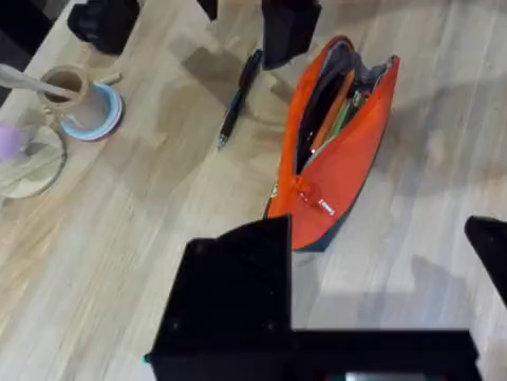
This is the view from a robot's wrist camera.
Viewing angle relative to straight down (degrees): 23 deg
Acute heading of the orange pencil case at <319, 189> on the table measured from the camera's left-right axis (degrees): 73 deg
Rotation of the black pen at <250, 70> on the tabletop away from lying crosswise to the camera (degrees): 69 deg
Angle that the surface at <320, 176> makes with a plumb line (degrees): 41 deg
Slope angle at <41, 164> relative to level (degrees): 4 deg
